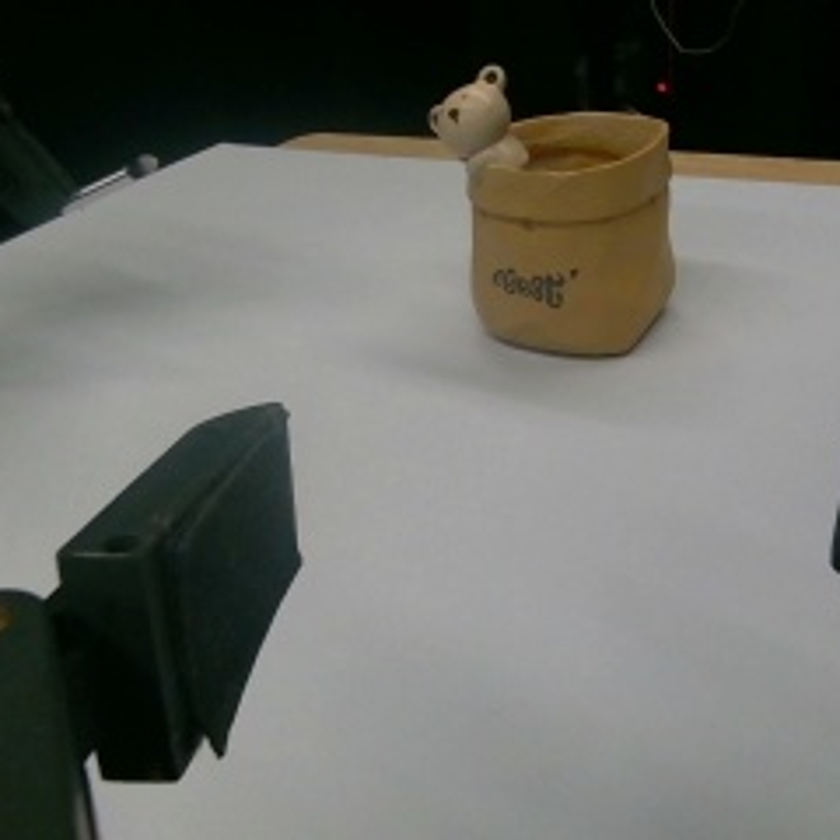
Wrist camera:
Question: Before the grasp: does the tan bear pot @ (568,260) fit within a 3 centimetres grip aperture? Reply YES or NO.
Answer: NO

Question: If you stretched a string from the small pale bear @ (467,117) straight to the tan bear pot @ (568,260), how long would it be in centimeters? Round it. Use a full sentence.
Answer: The small pale bear @ (467,117) and the tan bear pot @ (568,260) sit about 6 centimetres from each other.

